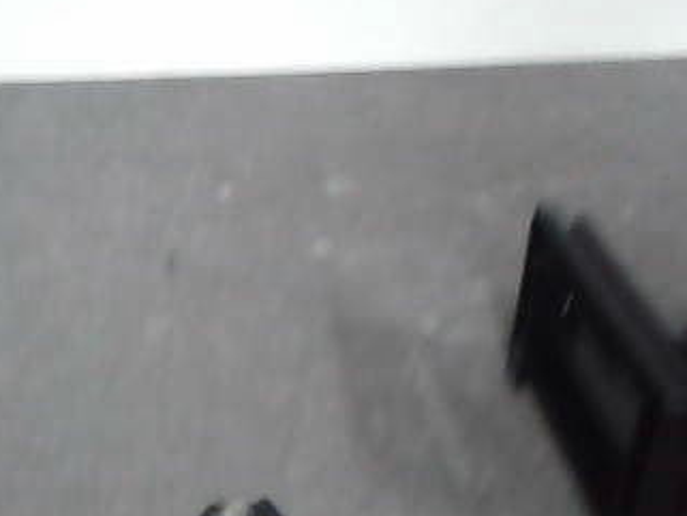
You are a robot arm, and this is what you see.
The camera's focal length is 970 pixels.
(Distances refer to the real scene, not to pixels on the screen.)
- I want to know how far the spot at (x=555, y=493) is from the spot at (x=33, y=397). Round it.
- about 8 in
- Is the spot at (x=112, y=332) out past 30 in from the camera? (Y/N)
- N
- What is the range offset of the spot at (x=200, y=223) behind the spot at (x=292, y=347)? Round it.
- about 4 in
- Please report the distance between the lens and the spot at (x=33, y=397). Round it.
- about 15 in
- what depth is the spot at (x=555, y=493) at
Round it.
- about 14 in
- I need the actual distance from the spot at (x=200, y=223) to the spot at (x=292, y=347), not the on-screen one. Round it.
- about 5 in
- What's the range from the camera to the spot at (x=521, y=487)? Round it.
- about 14 in
